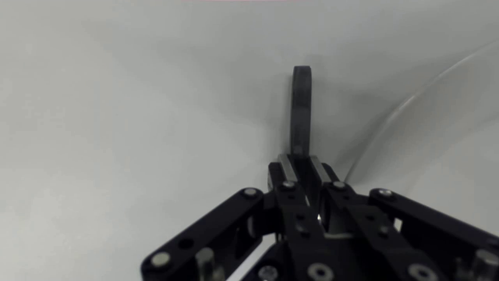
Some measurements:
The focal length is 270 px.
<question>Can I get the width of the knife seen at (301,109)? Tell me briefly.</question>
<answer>Somewhere near 0.012 metres.</answer>
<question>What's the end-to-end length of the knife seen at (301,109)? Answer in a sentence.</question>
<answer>I make the knife seen at (301,109) about 0.052 metres.</answer>
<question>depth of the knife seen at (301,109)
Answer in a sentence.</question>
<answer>The knife seen at (301,109) sits about 0.156 metres away.</answer>
